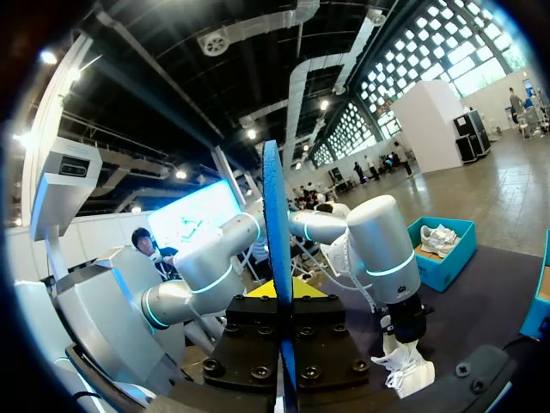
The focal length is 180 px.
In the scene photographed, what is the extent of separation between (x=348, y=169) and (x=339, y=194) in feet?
4.007

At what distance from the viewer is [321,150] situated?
302.98 inches

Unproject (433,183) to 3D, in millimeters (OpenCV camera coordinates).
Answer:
(3754, -715, 3484)

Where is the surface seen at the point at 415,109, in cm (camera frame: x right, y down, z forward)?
(382.1, -303.3, 373.5)

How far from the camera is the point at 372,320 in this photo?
1.780ft

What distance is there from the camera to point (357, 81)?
18.874ft

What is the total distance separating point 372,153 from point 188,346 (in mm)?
8573

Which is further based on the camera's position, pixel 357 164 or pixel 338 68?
pixel 357 164

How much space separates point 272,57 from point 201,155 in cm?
434.0

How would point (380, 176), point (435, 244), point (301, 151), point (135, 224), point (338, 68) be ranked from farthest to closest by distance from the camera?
1. point (301, 151)
2. point (380, 176)
3. point (338, 68)
4. point (135, 224)
5. point (435, 244)

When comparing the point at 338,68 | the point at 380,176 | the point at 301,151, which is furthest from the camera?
the point at 301,151

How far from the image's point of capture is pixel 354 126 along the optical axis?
7085mm

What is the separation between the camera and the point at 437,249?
0.606 meters

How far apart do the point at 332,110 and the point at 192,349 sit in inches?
368.42

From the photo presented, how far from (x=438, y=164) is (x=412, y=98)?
2.132 m

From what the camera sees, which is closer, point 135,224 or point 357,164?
point 135,224

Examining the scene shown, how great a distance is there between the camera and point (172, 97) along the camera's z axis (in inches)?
130.45

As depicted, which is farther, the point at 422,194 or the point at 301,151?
the point at 301,151

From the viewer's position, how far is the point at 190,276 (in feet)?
1.065

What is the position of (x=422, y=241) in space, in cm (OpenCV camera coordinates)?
(68.6, 15.1, 72.3)

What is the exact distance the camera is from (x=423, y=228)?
71.2 cm

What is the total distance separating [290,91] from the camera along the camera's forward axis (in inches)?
202.75

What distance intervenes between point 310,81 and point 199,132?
418.9 cm
